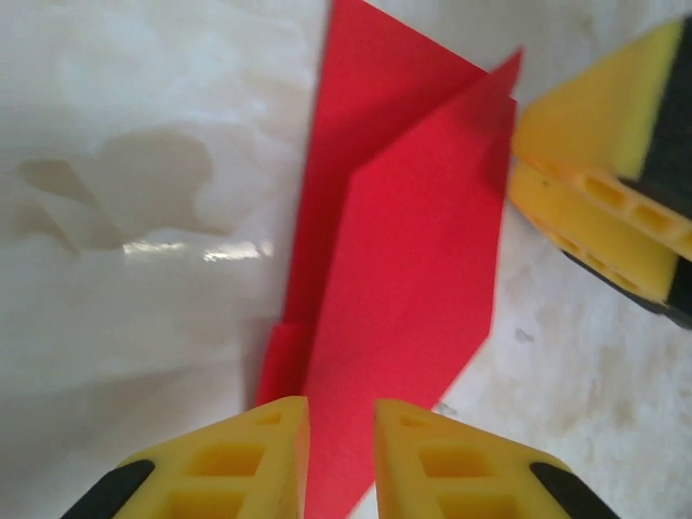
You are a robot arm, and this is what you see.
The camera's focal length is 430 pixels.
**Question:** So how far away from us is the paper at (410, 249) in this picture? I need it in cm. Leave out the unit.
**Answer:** 14.3

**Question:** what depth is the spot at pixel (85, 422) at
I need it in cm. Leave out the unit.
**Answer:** 9.5

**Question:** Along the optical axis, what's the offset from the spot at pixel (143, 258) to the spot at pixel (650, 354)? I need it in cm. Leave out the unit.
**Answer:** 16.3

